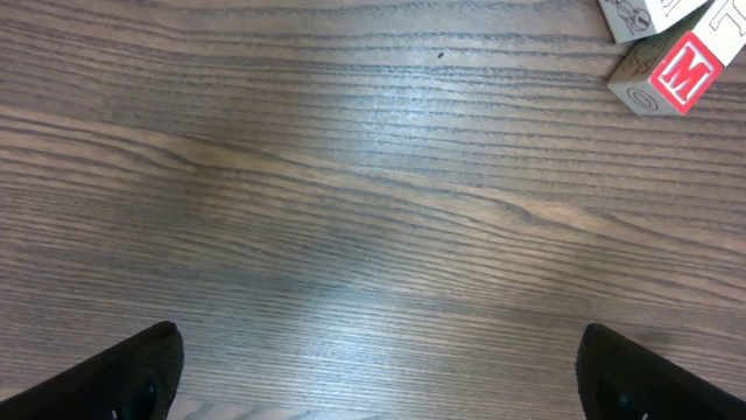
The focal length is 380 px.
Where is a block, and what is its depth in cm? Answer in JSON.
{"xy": [669, 69], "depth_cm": 18.7}
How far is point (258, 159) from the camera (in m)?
0.204
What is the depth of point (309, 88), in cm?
19.8
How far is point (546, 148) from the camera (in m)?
0.222
